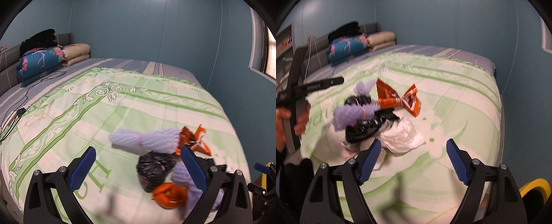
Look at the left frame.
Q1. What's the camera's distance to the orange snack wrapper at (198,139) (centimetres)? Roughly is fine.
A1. 23 cm

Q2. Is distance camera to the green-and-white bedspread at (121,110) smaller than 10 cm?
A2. no

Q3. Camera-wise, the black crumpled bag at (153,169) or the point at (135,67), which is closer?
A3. the black crumpled bag at (153,169)

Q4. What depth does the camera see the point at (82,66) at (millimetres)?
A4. 1036 mm

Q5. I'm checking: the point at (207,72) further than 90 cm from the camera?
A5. yes

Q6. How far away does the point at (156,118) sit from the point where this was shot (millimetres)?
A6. 339 mm

